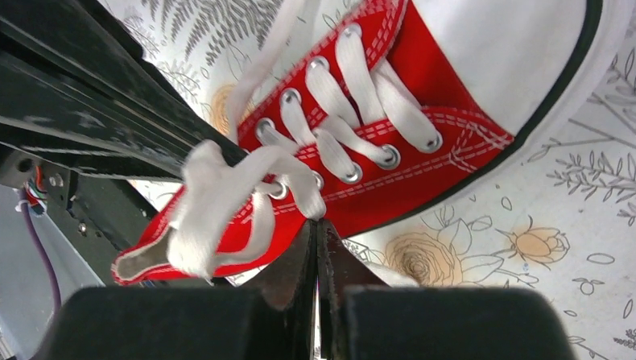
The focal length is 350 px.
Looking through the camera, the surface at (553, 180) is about 14.1 centimetres away.
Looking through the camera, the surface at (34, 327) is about 52.1 centimetres away.
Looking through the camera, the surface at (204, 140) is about 11.2 centimetres away.
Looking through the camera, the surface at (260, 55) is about 18.6 centimetres away.
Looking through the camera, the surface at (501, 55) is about 10.5 centimetres away.
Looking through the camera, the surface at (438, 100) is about 12.1 centimetres away.
